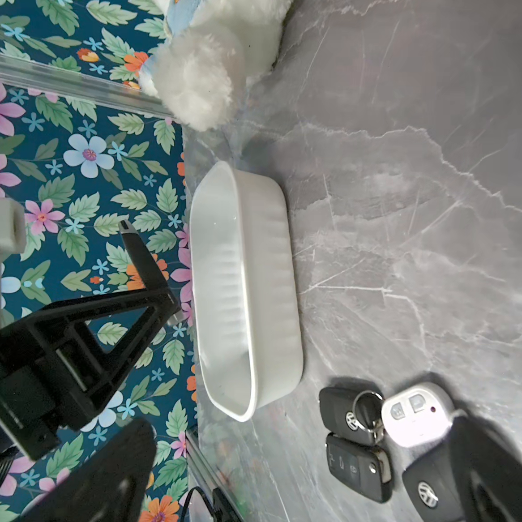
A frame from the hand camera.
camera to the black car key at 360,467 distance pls 8.9 in.
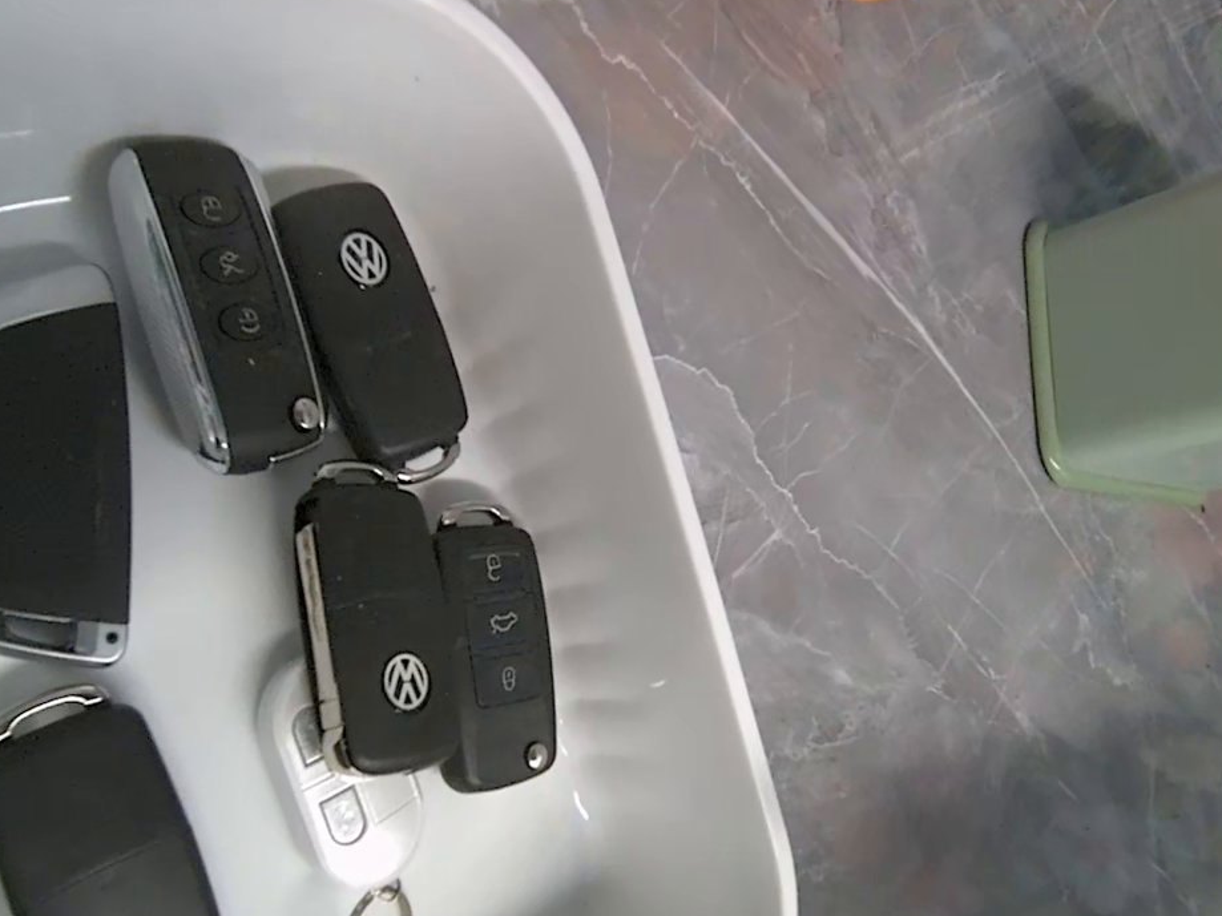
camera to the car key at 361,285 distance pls 8.5 in.
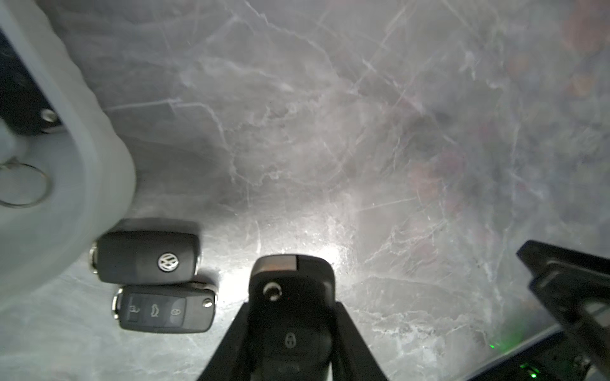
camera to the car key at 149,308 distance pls 5.8 in.
